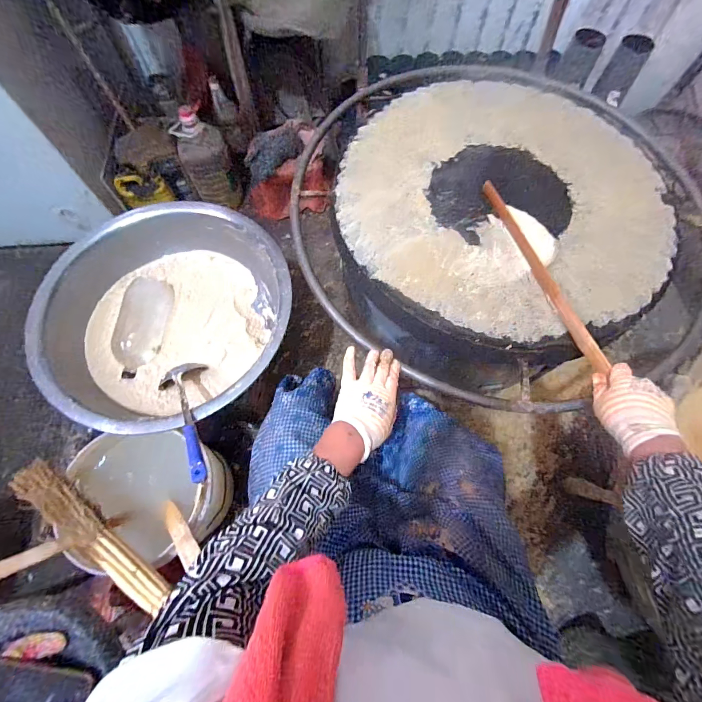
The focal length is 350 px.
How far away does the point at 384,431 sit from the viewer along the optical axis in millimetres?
495

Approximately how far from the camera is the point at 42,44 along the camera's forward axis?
0.875 m

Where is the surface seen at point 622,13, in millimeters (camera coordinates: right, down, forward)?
(884, -1098, 1153)

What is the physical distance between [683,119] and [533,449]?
3.439 feet

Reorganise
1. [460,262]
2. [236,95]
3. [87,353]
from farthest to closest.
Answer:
[236,95]
[87,353]
[460,262]

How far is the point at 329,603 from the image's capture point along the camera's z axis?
0.254 meters

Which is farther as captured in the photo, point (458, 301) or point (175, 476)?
point (175, 476)

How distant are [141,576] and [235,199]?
1.191 meters

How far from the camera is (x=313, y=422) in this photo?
22.55 inches

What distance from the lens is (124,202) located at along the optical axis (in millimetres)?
1123

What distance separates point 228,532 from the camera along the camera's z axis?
1.155 feet

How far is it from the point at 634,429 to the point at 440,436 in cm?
27.3

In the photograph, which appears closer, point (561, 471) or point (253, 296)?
point (253, 296)

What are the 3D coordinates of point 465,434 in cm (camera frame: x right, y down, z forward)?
(20.1, 14.6, 62.0)

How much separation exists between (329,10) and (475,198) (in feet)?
2.844

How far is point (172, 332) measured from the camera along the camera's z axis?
839mm

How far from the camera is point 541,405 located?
1.875 feet

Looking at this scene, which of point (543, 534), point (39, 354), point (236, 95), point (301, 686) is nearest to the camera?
point (301, 686)

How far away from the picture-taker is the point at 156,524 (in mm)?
706

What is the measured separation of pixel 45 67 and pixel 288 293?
0.884 meters

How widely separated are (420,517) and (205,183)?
4.137 ft

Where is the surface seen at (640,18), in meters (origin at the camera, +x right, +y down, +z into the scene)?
(0.898, -1.032, 1.101)
